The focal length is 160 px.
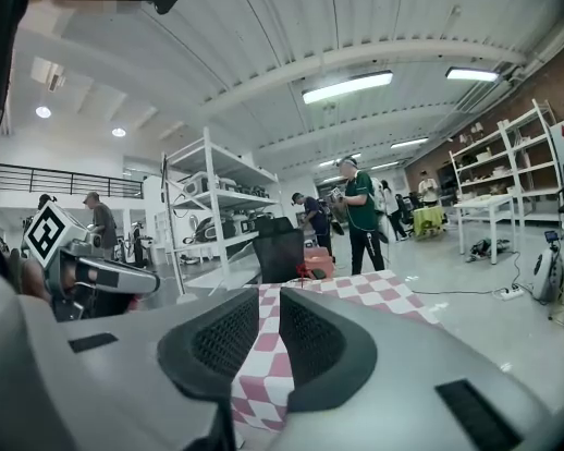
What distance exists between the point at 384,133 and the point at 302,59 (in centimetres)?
355.2

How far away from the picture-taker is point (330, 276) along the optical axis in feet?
6.391

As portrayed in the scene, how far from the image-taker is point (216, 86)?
1.604 meters

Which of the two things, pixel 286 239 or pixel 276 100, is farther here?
pixel 276 100

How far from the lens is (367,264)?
2814mm

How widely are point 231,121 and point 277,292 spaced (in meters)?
2.843

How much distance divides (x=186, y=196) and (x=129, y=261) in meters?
6.006

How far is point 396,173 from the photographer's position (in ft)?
15.345

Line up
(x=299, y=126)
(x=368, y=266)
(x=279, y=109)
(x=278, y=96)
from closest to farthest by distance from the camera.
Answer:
(x=278, y=96) < (x=279, y=109) < (x=368, y=266) < (x=299, y=126)

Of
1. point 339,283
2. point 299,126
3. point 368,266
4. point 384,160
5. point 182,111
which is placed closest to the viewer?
point 339,283

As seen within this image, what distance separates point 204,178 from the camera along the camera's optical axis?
141.2 cm

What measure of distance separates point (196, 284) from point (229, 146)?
2852 mm

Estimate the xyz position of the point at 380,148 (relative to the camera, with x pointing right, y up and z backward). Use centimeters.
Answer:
(312.2, 231.6, -442.7)

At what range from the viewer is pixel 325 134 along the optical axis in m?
3.322

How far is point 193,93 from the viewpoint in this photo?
159.4 cm

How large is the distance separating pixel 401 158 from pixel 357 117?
104.59 inches

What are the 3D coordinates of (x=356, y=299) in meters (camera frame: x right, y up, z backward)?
(0.288, -0.286, -0.593)

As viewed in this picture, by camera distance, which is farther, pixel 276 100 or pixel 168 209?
pixel 276 100

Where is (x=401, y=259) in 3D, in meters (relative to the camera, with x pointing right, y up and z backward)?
(2.150, -0.653, -2.654)

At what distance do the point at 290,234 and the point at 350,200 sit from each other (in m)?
0.752

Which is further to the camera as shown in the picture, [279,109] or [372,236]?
[279,109]

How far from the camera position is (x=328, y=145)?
4.222 metres

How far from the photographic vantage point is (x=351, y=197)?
1.726m
